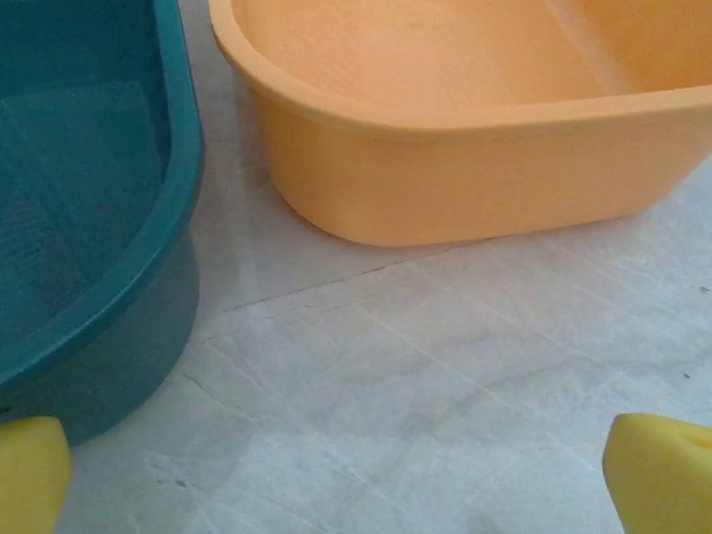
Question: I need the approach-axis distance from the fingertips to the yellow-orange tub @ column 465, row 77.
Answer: around 6.1 inches

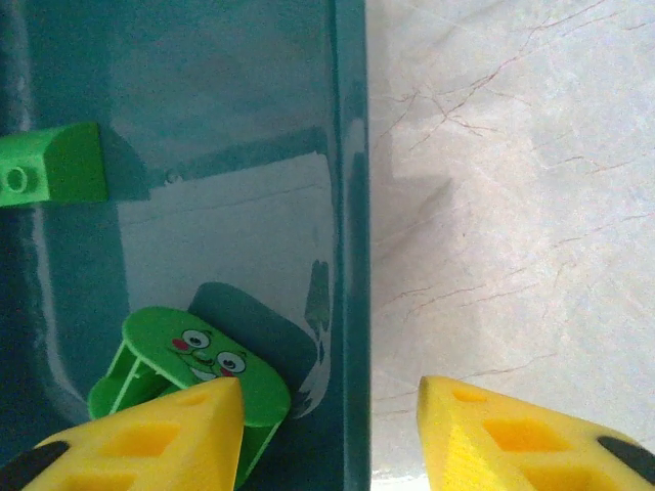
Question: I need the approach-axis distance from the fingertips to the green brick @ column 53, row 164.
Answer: around 2.8 inches

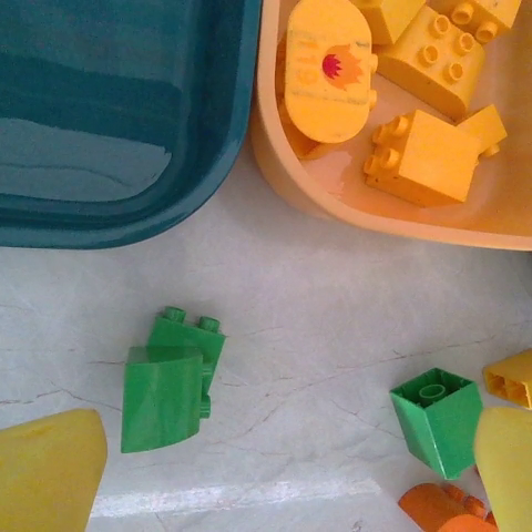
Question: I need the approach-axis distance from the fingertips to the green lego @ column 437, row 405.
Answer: around 3.4 inches

